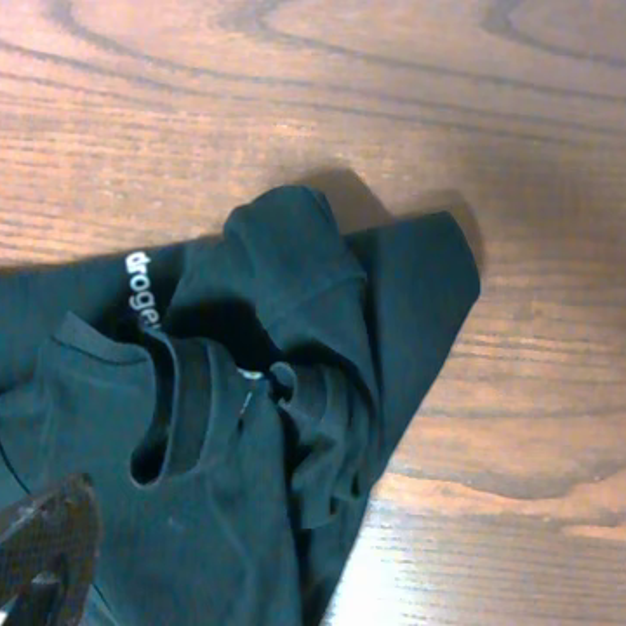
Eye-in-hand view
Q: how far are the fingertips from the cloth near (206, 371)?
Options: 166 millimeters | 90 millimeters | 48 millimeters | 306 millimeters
166 millimeters
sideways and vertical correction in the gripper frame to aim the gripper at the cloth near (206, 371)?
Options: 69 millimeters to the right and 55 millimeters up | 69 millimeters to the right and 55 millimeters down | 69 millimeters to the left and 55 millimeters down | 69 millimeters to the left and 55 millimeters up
69 millimeters to the left and 55 millimeters down
